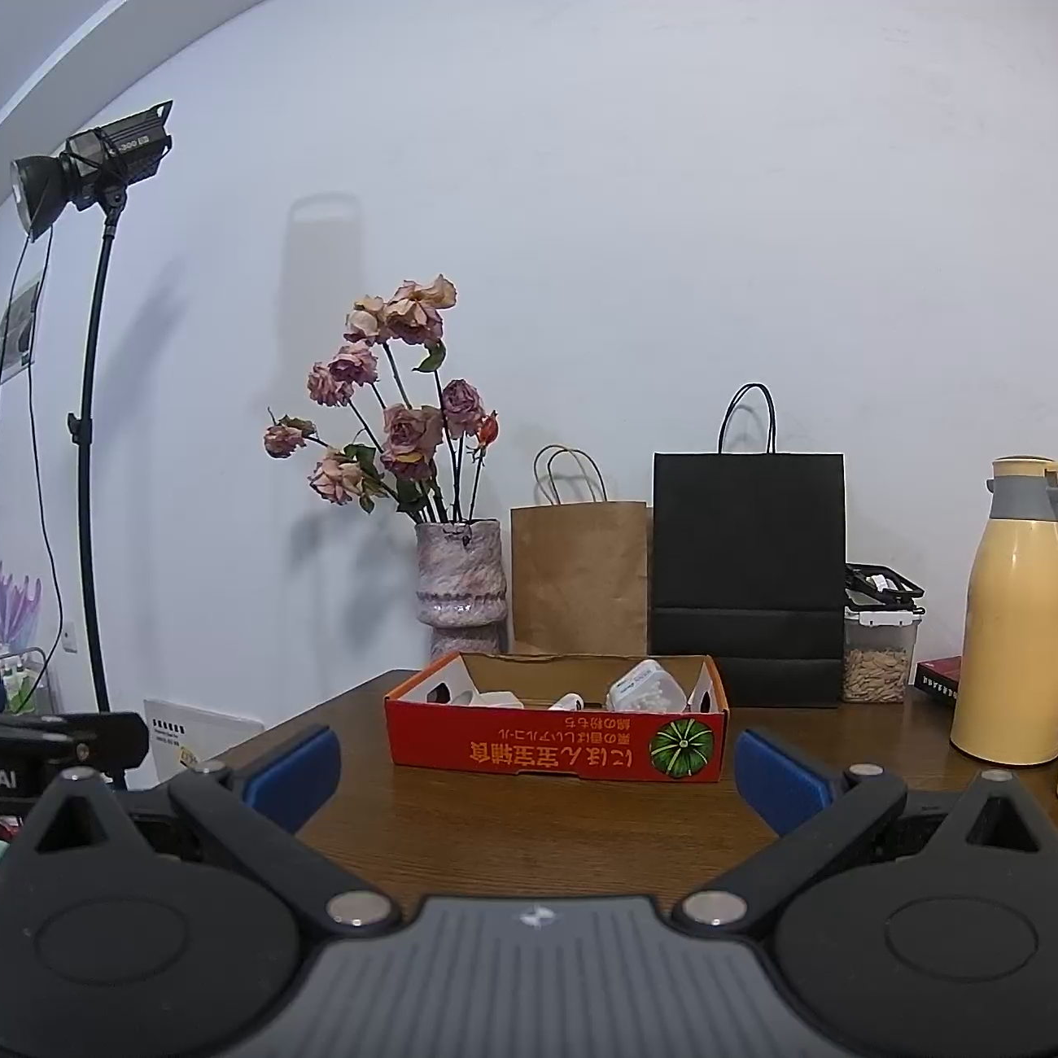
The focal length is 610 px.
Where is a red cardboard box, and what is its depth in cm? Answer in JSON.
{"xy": [589, 744], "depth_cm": 54.3}
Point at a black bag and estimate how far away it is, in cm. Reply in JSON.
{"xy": [748, 545], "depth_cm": 73.5}
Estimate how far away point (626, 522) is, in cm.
82.9
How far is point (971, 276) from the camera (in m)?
0.673
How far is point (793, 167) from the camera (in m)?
0.731
